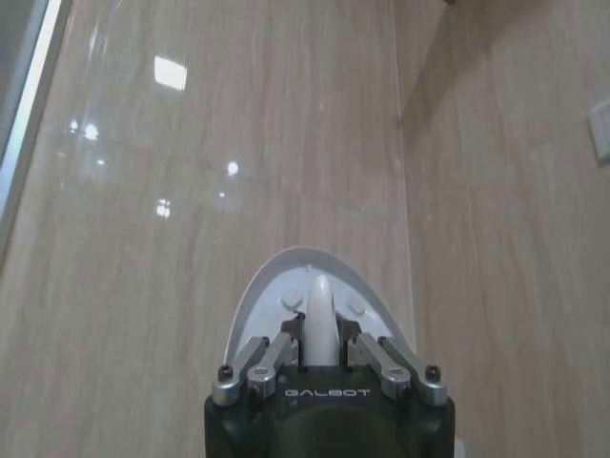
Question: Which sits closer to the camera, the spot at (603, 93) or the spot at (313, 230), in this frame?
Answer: The spot at (603, 93)

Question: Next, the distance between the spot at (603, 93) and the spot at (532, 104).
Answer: Approx. 0.136m

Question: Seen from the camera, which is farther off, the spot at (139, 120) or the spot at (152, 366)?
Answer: The spot at (139, 120)

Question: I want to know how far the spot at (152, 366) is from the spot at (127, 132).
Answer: Approx. 0.441m

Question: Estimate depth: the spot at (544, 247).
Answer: Approx. 0.670m

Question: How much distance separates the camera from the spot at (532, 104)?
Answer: Approx. 0.726m

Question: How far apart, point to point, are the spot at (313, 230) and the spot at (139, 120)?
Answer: Approx. 0.516m

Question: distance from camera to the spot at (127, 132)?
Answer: Approx. 0.788m

